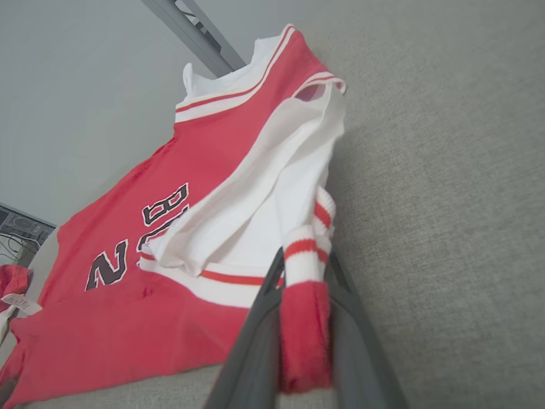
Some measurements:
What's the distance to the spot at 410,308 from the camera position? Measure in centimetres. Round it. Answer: approx. 9 centimetres
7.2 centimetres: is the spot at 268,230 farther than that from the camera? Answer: yep
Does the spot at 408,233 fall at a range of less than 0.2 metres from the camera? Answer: yep
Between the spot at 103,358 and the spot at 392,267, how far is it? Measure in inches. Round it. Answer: approx. 8 inches
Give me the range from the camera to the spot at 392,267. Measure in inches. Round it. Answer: approx. 4 inches
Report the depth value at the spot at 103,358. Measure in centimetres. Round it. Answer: approx. 19 centimetres
